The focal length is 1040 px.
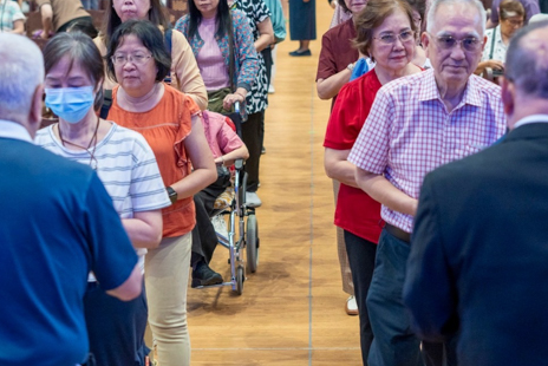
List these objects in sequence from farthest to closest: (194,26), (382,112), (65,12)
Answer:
1. (65,12)
2. (194,26)
3. (382,112)

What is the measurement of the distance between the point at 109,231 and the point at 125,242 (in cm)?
7

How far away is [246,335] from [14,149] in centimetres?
331

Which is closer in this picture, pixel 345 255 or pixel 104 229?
pixel 104 229

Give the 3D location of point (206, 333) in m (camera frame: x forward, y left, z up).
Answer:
(5.41, 0.35, -0.78)

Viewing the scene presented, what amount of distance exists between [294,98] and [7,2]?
3.20 meters

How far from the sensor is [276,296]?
5.91m

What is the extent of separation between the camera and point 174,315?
3.89m

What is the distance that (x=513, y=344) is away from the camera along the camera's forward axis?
2123 millimetres

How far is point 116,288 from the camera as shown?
2.40 m

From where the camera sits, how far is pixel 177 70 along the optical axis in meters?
4.96

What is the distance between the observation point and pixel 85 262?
2.29 meters

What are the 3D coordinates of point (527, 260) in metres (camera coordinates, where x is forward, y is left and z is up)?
(2.09, -0.50, -0.15)

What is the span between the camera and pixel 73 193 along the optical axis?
7.22 ft

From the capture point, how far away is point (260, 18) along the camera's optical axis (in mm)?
7028

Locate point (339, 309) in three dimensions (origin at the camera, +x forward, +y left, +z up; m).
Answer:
(5.70, -0.36, -0.69)

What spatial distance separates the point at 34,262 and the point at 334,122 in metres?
1.75

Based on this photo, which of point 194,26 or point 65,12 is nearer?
point 194,26

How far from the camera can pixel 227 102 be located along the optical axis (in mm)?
5971

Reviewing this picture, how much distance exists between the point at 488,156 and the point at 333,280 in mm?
4064

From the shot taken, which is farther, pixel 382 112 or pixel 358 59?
pixel 358 59

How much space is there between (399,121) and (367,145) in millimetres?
132

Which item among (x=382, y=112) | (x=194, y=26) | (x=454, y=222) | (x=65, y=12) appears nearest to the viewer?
(x=454, y=222)
